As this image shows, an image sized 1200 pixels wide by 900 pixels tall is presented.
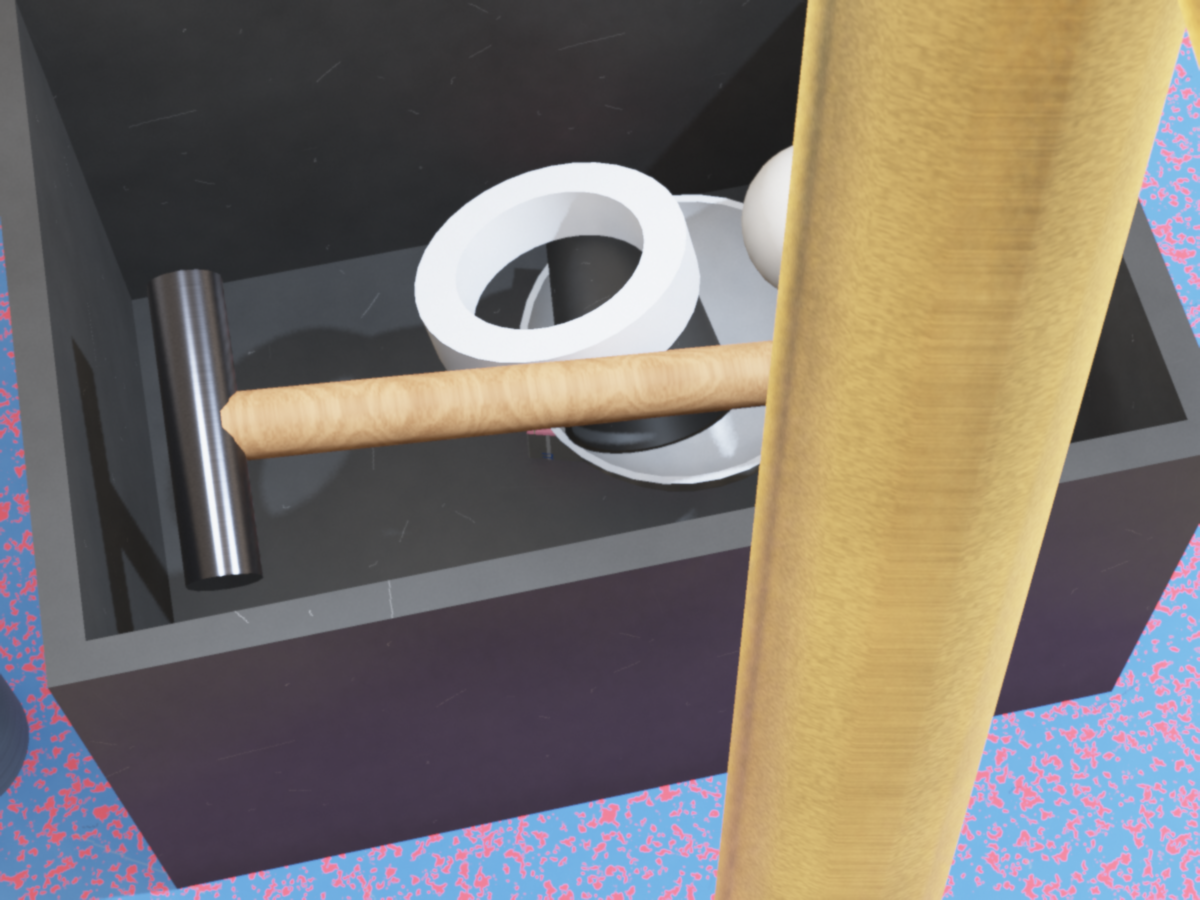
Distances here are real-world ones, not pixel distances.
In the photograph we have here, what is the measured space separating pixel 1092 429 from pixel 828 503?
17.09 inches

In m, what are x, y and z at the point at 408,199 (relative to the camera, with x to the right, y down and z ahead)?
(-0.088, -0.115, 0.989)

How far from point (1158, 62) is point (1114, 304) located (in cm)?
44.9

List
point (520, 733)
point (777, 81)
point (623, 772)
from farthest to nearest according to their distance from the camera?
point (777, 81) > point (623, 772) > point (520, 733)

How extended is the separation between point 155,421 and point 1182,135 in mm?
512

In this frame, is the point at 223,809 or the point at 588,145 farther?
the point at 588,145

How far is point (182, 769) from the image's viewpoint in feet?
2.524

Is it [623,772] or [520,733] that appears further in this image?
[623,772]

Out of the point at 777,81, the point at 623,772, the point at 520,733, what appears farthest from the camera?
the point at 777,81

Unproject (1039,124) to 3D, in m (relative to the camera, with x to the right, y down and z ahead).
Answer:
(0.068, -0.051, 0.334)

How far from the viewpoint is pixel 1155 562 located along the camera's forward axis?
31.34 inches

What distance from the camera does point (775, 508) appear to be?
17.35 inches

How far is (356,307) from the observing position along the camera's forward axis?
3.307ft

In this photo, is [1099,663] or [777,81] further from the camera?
[777,81]

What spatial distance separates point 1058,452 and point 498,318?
1.984 ft

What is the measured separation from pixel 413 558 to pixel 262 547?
67mm

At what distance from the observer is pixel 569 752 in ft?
2.751

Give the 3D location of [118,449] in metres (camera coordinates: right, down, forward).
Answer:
(-0.193, 0.000, 0.863)

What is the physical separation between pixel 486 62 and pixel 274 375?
0.598ft

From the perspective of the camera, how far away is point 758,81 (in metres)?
0.967

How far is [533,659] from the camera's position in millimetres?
750

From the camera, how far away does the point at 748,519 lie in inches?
27.98

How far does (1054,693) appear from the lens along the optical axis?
901 millimetres
